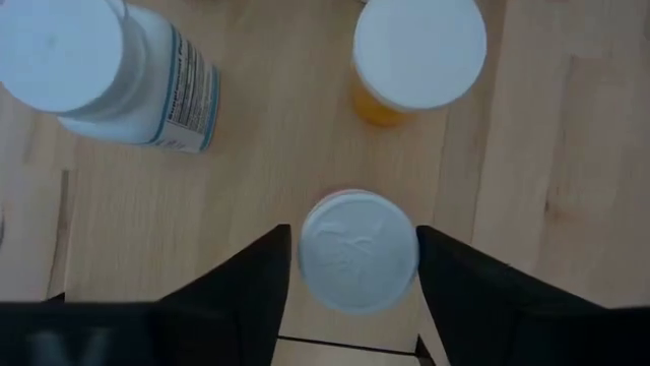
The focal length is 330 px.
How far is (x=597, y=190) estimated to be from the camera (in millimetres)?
222

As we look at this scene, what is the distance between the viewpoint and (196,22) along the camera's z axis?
6.96 inches

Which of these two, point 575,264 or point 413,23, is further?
point 575,264

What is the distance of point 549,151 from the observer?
221 millimetres

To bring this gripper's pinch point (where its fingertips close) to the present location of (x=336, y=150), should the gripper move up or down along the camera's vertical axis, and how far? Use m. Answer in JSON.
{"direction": "up", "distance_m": 0.038}

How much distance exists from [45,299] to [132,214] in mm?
120

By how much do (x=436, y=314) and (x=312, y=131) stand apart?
0.377 ft

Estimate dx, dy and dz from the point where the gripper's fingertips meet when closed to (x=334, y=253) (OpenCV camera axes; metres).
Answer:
(-0.008, -0.001, -0.022)

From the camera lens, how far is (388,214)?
8.9 centimetres

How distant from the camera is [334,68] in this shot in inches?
6.99

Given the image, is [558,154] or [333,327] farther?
[558,154]

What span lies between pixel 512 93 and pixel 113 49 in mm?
227

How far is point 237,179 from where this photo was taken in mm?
179

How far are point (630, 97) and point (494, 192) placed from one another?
112 mm

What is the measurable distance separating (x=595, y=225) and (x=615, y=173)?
0.124 ft

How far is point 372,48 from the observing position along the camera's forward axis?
0.361 ft

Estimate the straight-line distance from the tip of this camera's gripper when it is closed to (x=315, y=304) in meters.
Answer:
0.085

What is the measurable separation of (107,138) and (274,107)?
8.3 centimetres

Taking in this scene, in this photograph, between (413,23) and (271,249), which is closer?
(271,249)

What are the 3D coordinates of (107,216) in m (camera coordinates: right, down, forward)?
(-0.121, 0.016, 0.179)

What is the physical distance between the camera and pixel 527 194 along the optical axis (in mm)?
222

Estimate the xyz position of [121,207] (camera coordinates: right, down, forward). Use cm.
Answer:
(-11.3, 1.2, 17.9)

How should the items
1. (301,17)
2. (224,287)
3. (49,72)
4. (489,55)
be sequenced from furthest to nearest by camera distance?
(489,55), (301,17), (49,72), (224,287)

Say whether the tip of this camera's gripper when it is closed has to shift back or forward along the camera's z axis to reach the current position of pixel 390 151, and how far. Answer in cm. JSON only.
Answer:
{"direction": "forward", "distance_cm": 6.8}

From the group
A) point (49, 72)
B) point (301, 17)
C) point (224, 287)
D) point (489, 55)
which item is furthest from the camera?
point (489, 55)

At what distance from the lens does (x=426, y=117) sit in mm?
177

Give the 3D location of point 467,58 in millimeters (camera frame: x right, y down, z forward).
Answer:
(47, -43, 109)
